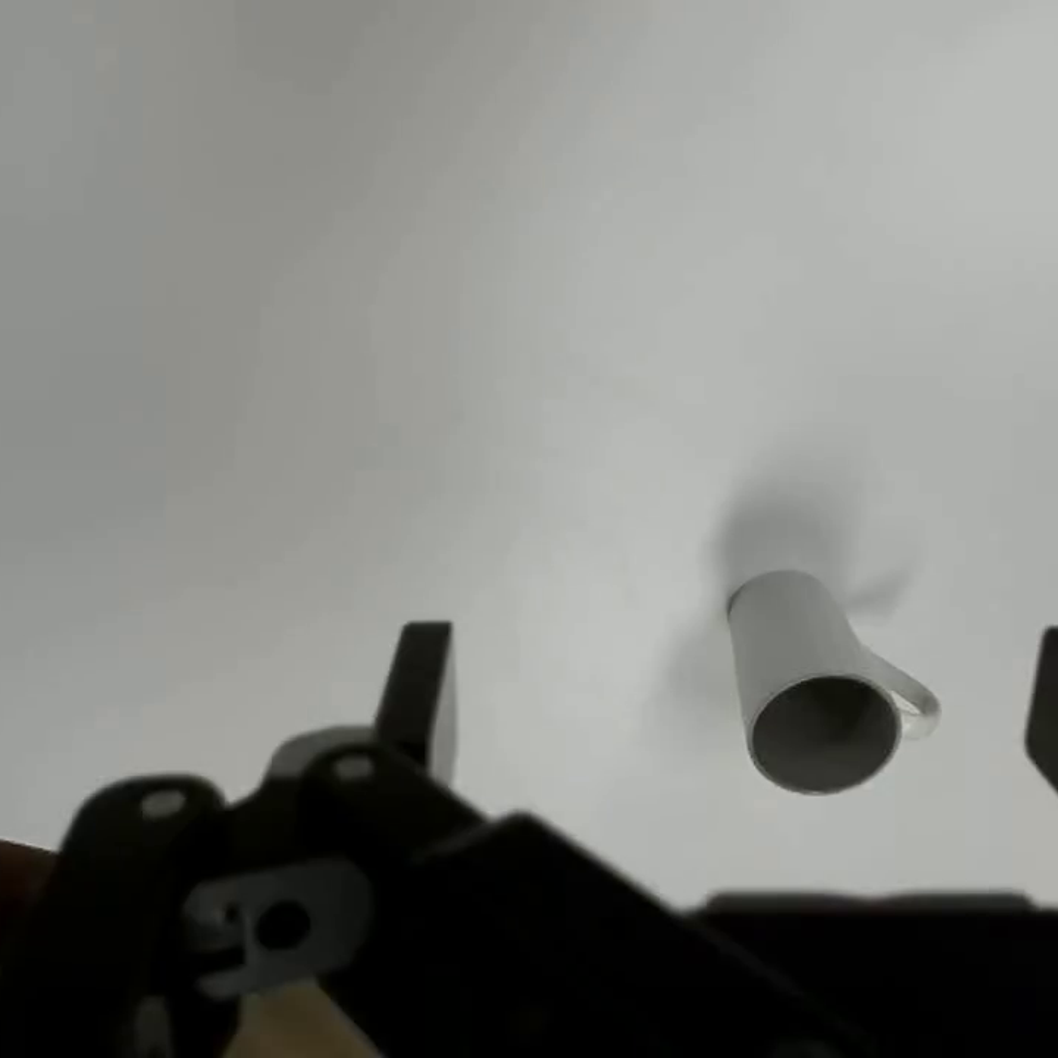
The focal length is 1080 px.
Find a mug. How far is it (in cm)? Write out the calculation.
Pixel: (832, 707)
Edges: (728, 615), (881, 767)
Span in the image = √((881 - 728)² + (767 - 615)²) = 216 px
Physical span ≈ 12.8 cm
Distance from the camera = focal length × physical span / span in the image = 1080 × 12.8 / 216 = 64.0 cm
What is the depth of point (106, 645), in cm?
72.5
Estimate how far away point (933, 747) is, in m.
0.760
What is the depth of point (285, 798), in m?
0.116
